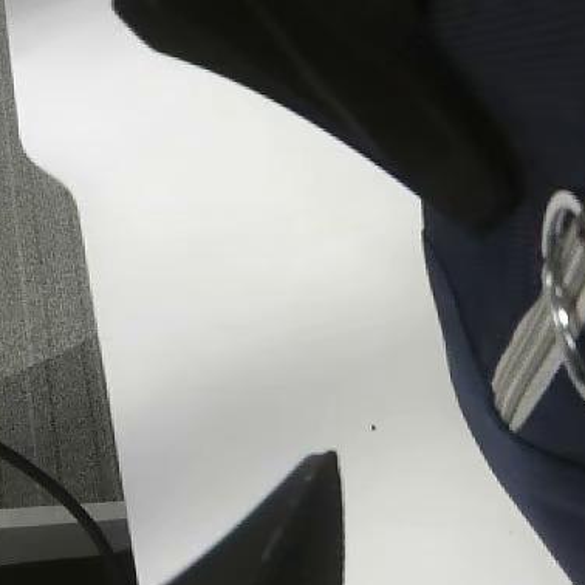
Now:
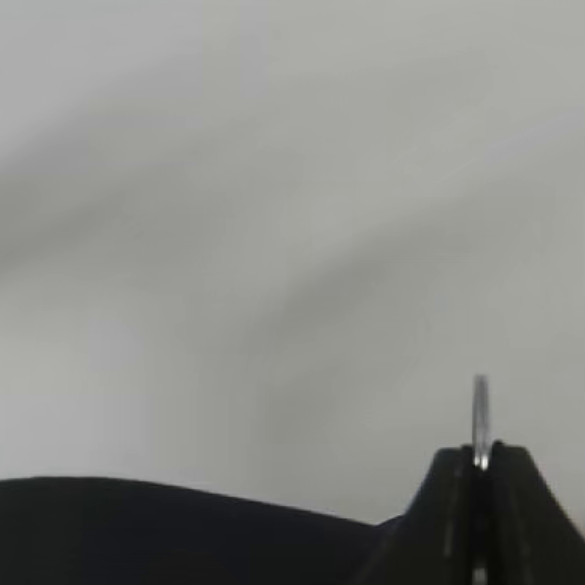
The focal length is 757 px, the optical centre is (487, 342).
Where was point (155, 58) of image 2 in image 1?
out of view
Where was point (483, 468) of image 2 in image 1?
on the gripper
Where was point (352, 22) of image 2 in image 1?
out of view
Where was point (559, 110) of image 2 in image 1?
out of view
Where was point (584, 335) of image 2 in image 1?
out of view
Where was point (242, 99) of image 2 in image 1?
out of view
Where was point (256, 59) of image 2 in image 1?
out of view
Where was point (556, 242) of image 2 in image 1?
out of view
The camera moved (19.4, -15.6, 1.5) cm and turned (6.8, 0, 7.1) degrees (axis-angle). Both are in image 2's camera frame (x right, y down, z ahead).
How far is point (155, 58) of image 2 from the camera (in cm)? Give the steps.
Same point in image 1: out of view, so can't triangulate
Depth ≈ 51.3 cm
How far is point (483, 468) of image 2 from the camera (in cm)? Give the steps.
Same point in image 1: it moves with the camera, so can't triangulate
Depth ≈ 10.8 cm
